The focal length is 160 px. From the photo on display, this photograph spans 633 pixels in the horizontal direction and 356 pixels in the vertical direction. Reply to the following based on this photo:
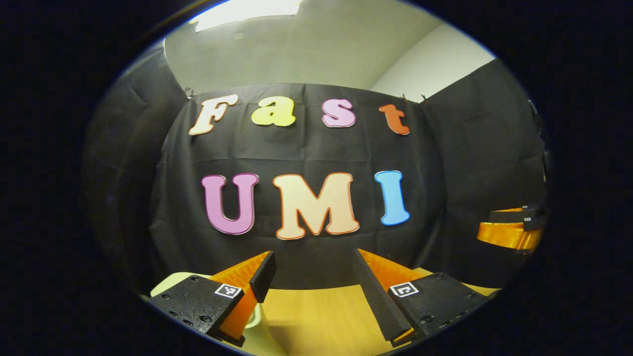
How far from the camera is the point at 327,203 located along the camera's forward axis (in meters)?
0.628

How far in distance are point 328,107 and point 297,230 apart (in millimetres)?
696

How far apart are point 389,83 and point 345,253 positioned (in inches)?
82.07

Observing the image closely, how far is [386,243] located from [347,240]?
194 millimetres

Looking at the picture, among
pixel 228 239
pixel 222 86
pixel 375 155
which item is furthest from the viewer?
pixel 222 86

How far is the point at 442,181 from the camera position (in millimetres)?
684

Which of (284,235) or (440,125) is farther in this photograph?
(440,125)

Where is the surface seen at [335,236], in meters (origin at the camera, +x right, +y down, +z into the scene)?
(0.077, 0.255, 0.599)

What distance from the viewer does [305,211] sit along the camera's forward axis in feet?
1.996

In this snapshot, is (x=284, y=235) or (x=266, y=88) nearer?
(x=284, y=235)

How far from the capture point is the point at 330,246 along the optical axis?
586 millimetres

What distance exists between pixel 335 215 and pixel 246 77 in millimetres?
2188

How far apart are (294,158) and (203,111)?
0.664m

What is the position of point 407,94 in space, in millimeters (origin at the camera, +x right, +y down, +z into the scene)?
(928, -996, 1185)

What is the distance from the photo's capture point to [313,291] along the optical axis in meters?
0.532

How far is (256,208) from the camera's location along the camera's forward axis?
0.594 m

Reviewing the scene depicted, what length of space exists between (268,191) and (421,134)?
94.3 cm

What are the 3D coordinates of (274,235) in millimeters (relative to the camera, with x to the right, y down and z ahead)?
(-163, 245, 575)

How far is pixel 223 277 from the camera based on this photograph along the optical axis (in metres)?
0.082

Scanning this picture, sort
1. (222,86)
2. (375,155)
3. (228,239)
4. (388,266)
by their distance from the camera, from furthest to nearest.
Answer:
(222,86)
(375,155)
(228,239)
(388,266)

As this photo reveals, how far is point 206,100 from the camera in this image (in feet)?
2.243

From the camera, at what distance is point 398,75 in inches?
50.21
